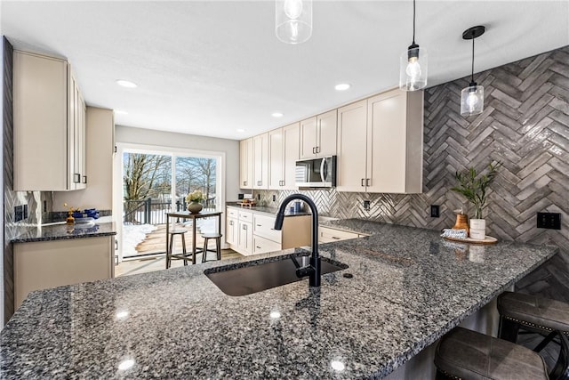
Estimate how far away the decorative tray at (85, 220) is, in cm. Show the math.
Edge pixels: (74, 221), (96, 220)
Actual span ~ 23.8 cm
Span in pixels = sqrt((96 - 74)**2 + (221 - 220)**2) = 22 px
Focal length ~ 260 px
Distance from the camera = focal length * actual span / span in pixels = 260 * 23.8 / 22 = 281.3 cm
